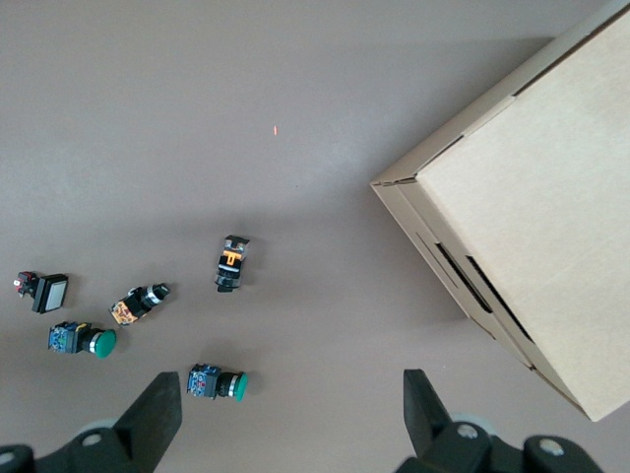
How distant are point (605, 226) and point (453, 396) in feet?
1.232

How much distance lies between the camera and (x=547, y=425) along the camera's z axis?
0.569 m

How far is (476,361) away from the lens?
0.555 metres

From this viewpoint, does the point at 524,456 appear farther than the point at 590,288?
No

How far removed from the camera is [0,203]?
525mm

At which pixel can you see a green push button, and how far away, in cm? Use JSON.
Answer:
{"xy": [219, 381], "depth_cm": 53.6}

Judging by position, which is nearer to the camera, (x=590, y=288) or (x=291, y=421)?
(x=590, y=288)

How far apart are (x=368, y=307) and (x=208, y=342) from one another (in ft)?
0.777

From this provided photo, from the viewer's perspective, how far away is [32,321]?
54.6 centimetres

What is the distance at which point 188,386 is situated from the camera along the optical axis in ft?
1.744

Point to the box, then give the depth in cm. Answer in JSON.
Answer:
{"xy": [521, 236], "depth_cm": 27.8}

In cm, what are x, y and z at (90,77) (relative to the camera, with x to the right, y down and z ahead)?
(-30.4, -21.5, 50.5)

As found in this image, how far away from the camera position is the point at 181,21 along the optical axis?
0.497m

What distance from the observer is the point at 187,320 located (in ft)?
1.792

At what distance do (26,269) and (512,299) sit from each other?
0.615m

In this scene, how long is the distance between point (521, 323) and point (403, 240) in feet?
0.831

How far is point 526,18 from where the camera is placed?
0.497m

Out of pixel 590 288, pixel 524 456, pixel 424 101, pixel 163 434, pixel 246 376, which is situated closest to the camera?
pixel 524 456

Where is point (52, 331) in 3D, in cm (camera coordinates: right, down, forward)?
(-36.6, 12.9, 52.1)
